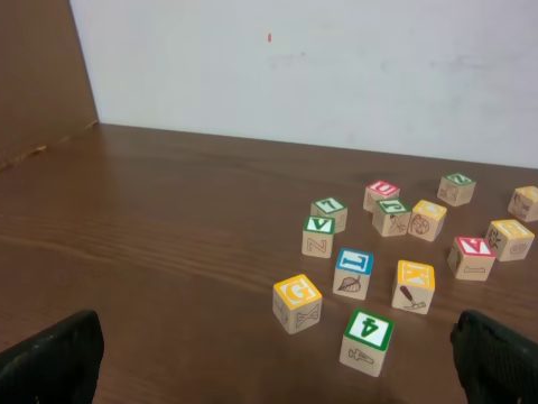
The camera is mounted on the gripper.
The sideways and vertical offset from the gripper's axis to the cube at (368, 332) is 67 mm to the right and 125 mm down.
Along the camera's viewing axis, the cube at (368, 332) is 259 mm out.
